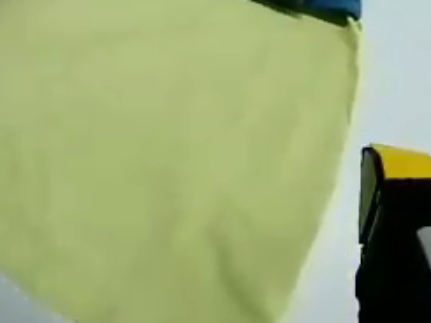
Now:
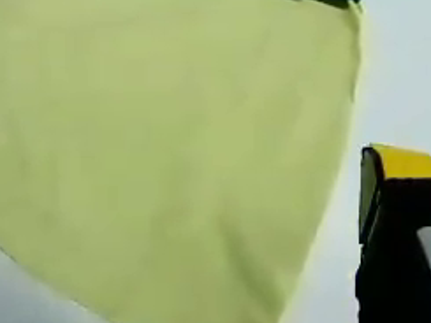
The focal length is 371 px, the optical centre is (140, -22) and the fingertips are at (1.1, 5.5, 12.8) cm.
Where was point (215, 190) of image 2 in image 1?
[208, 206]
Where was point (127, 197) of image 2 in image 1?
[119, 210]
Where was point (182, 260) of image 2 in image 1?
[172, 275]
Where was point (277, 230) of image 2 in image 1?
[269, 249]
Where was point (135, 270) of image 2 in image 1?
[125, 283]
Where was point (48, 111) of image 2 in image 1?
[42, 123]
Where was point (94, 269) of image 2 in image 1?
[83, 281]
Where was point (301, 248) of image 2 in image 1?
[294, 267]
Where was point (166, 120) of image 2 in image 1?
[160, 134]
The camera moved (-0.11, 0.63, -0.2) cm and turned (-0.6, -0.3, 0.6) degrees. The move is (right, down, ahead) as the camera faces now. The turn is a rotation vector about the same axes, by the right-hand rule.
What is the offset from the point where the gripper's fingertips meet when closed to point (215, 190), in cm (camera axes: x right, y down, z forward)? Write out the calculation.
Match in image 1: (208, 206)
Lens distortion: too large to triangulate
Estimated depth ≈ 16.7 cm
Right of the camera ≈ 3.9 cm
Down from the camera ≈ 11.0 cm
Offset = (right, down, depth) - fingertips = (3.9, 11.0, 16.7) - (1.1, 5.5, 12.8) = (2.8, 5.5, 3.9) cm
Is that point where the fingertips would close? no
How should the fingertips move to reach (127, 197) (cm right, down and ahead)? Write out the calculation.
Match in image 1: (119, 210)
Lens distortion: too large to triangulate
Estimated depth ≈ 17.2 cm
Right of the camera ≈ -0.7 cm
Down from the camera ≈ 11.6 cm
Offset = (right, down, depth) - fingertips = (-0.7, 11.6, 17.2) - (1.1, 5.5, 12.8) = (-1.8, 6.1, 4.4) cm
Is that point where the fingertips would close? no
